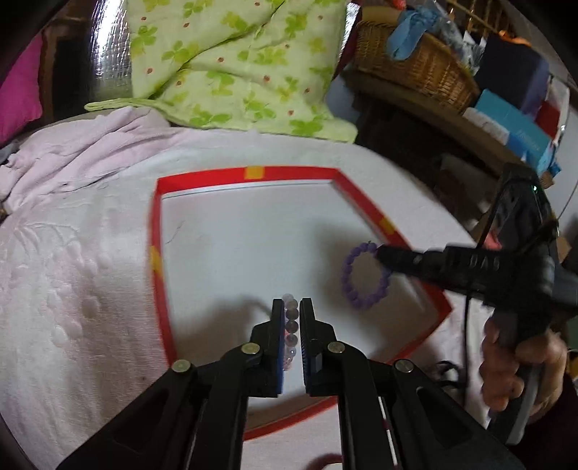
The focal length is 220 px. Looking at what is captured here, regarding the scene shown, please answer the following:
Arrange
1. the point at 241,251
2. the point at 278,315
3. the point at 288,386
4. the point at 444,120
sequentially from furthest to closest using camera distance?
the point at 444,120 > the point at 241,251 > the point at 288,386 > the point at 278,315

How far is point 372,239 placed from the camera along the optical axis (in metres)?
0.273

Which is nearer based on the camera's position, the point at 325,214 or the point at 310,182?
the point at 325,214

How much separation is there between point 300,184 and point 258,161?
0.104 metres

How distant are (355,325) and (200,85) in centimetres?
71.5

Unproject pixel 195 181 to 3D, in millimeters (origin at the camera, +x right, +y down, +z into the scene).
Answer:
(-114, -81, 247)

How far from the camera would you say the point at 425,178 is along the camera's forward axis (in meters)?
0.746

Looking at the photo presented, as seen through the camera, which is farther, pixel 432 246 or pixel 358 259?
pixel 432 246

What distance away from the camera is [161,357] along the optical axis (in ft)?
0.431

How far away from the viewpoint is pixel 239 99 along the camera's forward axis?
0.529 metres

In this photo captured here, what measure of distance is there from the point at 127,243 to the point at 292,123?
1.682ft

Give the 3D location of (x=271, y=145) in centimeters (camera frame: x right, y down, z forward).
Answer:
(-3.6, -21.7, 43.4)

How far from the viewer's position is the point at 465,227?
0.631m

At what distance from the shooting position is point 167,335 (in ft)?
0.412

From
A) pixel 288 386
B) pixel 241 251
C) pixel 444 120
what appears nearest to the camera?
pixel 288 386

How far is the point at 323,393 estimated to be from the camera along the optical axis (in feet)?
0.228

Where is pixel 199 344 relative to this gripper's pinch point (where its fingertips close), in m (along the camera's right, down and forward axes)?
(-0.065, 0.036, 0.011)

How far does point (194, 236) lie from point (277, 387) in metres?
0.176

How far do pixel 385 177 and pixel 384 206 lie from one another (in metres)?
0.159

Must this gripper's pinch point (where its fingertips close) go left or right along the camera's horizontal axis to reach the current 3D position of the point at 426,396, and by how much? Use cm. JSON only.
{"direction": "right", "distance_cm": 4.8}

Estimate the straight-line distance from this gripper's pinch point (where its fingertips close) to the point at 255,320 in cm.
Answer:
4.8

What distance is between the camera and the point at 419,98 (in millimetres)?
462

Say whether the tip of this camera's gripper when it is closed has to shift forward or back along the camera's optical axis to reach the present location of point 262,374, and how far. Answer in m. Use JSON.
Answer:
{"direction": "back", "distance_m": 0.057}

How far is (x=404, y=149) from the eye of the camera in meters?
0.806

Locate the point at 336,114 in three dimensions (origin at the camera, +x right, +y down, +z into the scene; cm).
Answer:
(22.5, -62.4, 88.5)

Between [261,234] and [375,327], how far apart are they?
0.480ft

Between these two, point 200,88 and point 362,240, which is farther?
point 200,88
